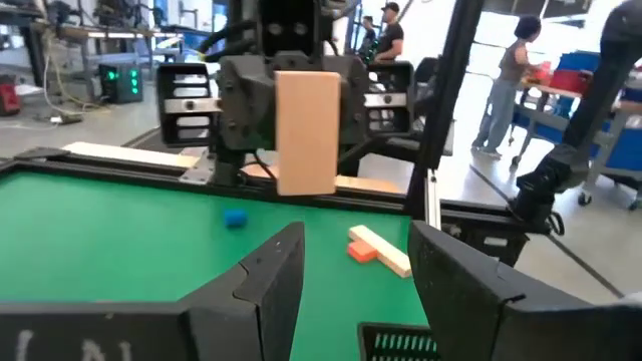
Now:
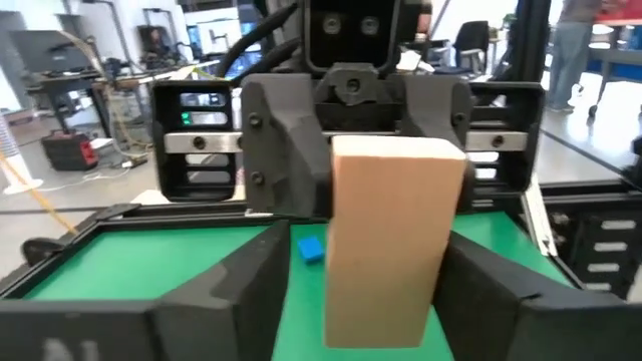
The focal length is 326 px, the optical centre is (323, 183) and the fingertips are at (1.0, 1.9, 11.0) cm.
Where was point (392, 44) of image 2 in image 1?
[316, 41]
